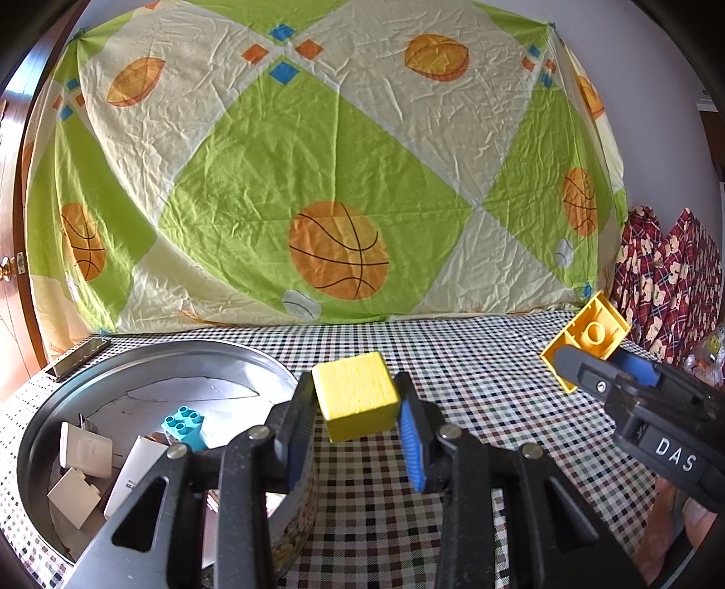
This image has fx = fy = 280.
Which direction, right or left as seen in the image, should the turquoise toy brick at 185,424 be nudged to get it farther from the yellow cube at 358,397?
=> left
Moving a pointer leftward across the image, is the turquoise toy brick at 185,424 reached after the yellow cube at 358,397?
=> yes
